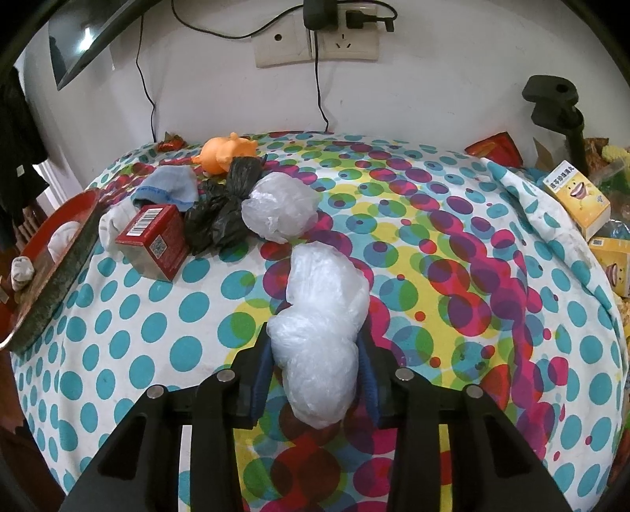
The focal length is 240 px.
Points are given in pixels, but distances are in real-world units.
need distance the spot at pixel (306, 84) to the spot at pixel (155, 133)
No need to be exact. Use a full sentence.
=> The vector from the spot at pixel (306, 84) to the spot at pixel (155, 133) has a length of 14 inches.
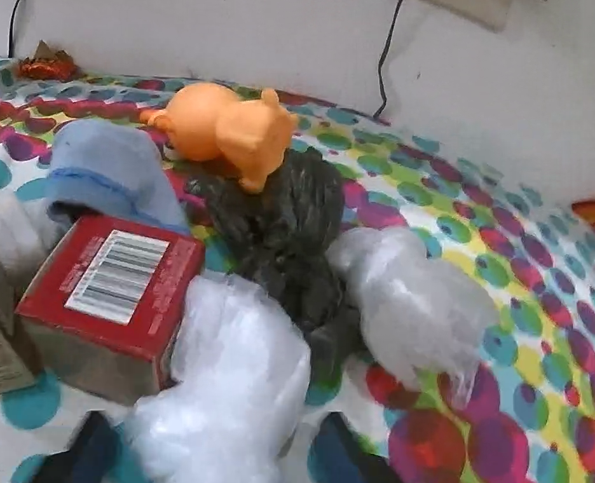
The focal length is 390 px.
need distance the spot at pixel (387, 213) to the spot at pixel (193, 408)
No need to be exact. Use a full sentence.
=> The vector from the spot at pixel (387, 213) to the spot at pixel (193, 408) has a length of 7 inches.
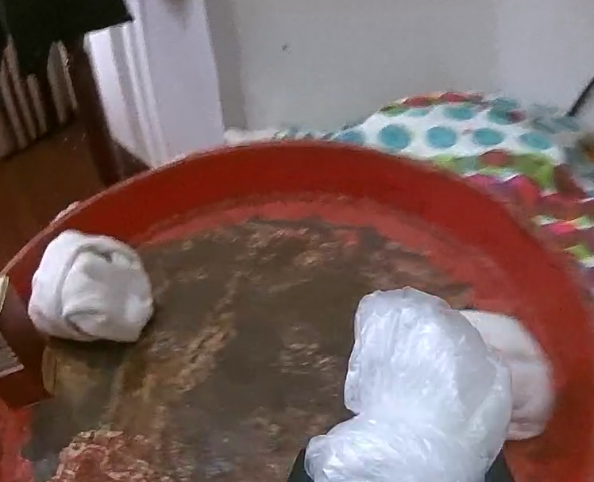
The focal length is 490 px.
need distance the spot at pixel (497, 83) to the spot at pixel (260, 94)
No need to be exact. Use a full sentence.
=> The vector from the spot at pixel (497, 83) to the spot at pixel (260, 94) has a length of 19 inches.
